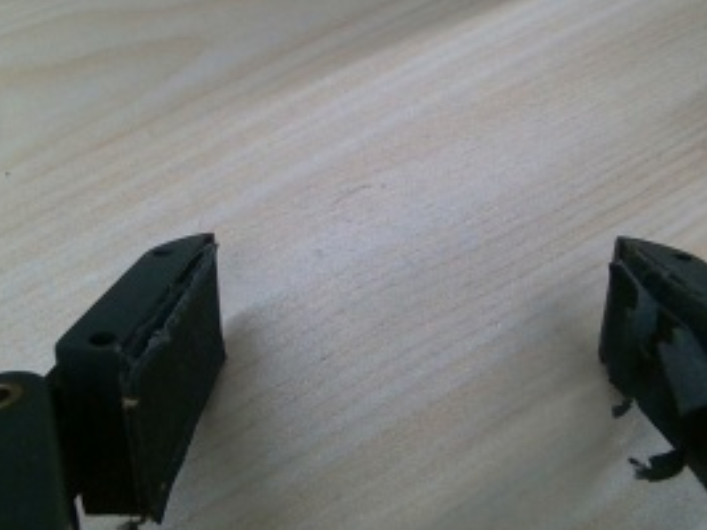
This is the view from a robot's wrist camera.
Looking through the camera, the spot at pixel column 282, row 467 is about 98mm away.
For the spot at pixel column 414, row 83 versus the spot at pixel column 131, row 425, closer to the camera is the spot at pixel column 131, row 425.
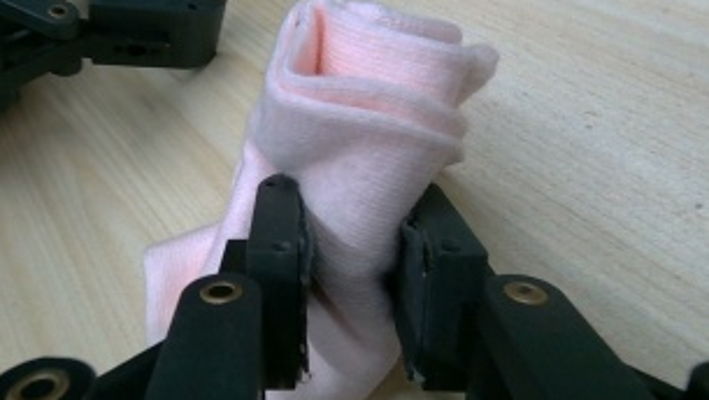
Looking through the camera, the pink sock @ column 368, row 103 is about 79mm away.
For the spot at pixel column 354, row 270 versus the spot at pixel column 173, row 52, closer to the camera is the spot at pixel column 354, row 270.
